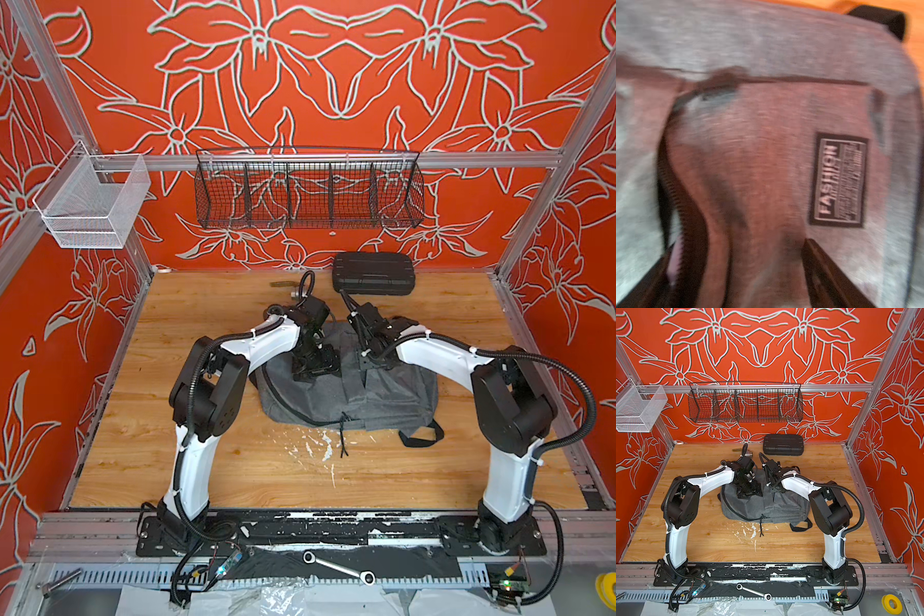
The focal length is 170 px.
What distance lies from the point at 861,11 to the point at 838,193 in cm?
11.8

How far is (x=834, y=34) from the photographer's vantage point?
0.357 ft

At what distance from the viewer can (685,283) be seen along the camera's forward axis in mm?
69

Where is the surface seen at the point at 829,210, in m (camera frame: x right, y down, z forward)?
(0.034, 0.031, 0.109)

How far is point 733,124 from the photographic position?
92 millimetres

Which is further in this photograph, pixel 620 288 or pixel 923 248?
pixel 923 248

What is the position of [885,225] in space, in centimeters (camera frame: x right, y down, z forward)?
(7.1, 4.1, 12.1)

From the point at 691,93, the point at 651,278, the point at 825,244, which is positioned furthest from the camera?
the point at 825,244

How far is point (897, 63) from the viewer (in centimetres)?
11.9

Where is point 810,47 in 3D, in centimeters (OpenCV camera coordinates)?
(2.3, -5.9, 10.5)

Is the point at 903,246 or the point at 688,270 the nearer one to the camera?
the point at 688,270

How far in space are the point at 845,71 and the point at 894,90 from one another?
1.35 inches

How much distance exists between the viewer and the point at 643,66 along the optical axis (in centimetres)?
8.4

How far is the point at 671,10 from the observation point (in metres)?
0.084

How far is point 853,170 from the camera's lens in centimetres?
11.2

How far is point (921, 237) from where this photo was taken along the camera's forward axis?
0.413 feet

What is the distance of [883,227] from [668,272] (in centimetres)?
12.4

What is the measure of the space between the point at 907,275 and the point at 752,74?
15.0cm

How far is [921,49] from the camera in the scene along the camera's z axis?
185mm

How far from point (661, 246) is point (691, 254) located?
2.2cm

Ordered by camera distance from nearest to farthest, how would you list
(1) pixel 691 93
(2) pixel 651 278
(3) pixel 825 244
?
(2) pixel 651 278 < (1) pixel 691 93 < (3) pixel 825 244

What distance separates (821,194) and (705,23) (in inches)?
4.42
